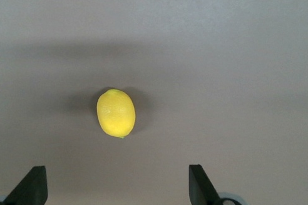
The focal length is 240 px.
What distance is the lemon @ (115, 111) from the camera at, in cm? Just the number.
36.9
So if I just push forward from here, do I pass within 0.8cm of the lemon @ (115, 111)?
no
